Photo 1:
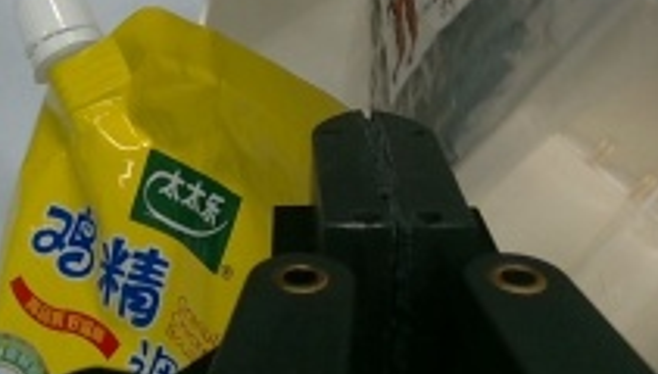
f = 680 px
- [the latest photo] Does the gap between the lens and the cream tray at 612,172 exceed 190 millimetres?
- Yes
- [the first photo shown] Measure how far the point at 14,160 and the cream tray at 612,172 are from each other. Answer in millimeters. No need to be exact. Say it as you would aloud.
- Two hundred eighty-two millimetres
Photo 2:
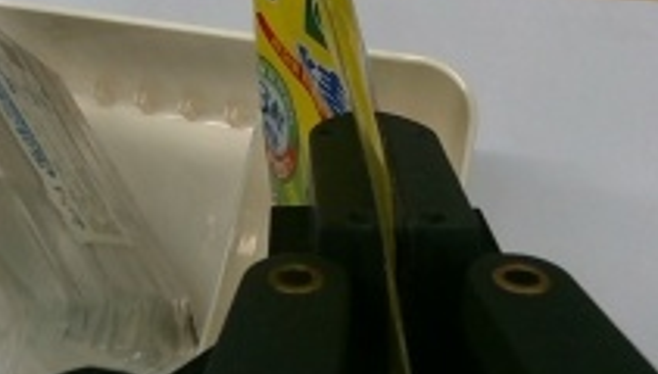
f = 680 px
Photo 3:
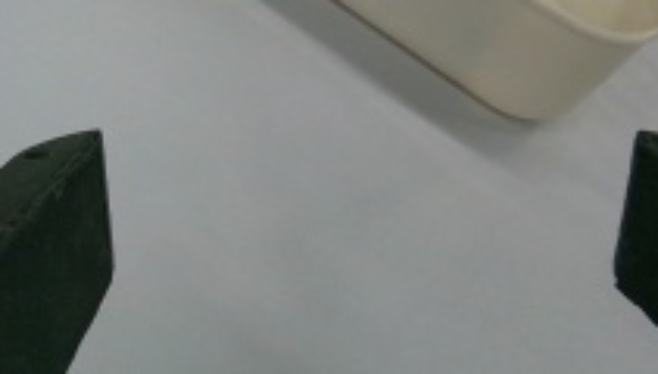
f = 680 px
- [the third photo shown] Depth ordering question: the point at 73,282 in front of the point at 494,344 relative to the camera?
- Yes
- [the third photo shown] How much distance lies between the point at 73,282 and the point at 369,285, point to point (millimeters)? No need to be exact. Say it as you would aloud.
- One hundred millimetres
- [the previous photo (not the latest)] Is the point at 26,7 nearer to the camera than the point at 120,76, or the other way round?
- The point at 26,7
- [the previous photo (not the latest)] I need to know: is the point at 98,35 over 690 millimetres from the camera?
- No
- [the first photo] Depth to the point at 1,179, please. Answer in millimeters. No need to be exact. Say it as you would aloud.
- Two hundred ninety-eight millimetres
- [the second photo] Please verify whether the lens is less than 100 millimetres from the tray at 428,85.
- No
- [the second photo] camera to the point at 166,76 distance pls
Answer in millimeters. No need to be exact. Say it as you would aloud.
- Three hundred twenty millimetres
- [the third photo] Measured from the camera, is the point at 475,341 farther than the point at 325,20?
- No
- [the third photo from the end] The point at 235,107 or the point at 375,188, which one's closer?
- The point at 375,188
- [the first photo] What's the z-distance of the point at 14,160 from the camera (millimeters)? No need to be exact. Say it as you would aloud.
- Three hundred three millimetres
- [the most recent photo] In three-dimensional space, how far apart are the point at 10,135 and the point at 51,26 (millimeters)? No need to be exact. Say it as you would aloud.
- Forty millimetres
